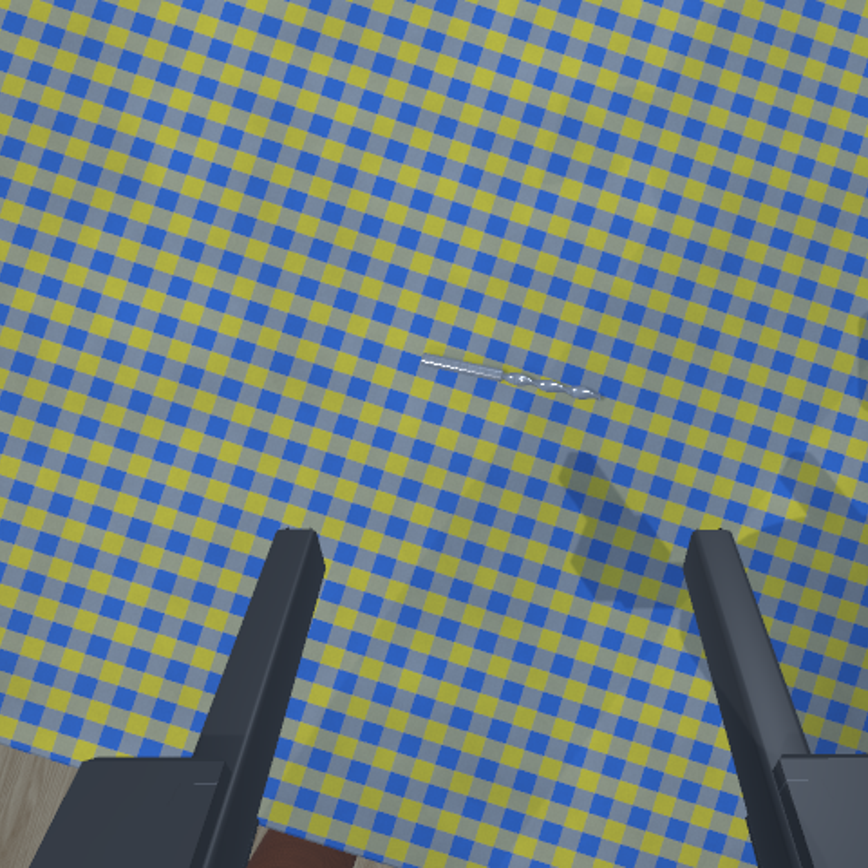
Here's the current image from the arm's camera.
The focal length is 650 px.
axial distance tip to the drill bit	11.3 centimetres
the drill bit lateral offset from jaws	left 0.2 centimetres
the spot at pixel x=378, y=632 left/right from fingers	left 4.7 centimetres
gap fingertips the spot at pixel x=261, y=100	20.4 centimetres
lateral move to align with the spot at pixel x=568, y=275	right 2.3 centimetres
